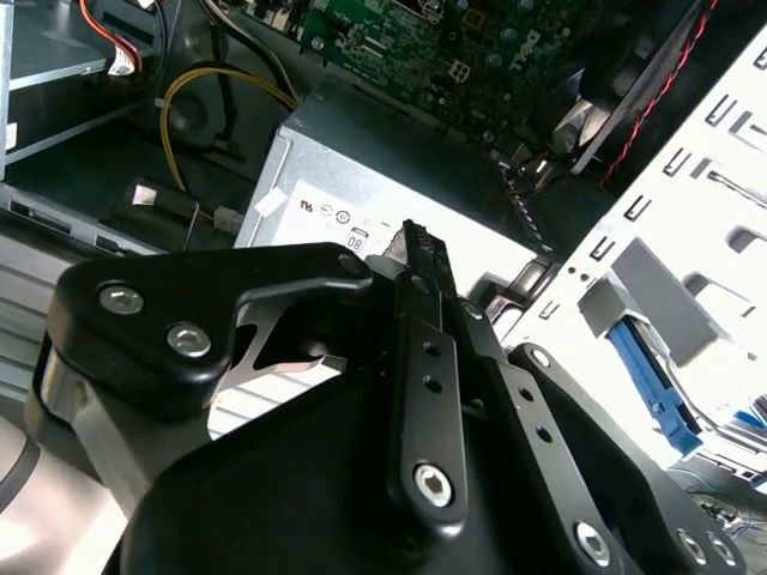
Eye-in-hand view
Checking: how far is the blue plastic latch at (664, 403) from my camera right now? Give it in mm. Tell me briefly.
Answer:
310 millimeters or so.
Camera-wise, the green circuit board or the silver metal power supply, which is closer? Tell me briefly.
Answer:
Closer: the silver metal power supply
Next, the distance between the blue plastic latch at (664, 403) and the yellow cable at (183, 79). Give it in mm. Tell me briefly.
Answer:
368 millimeters or so.
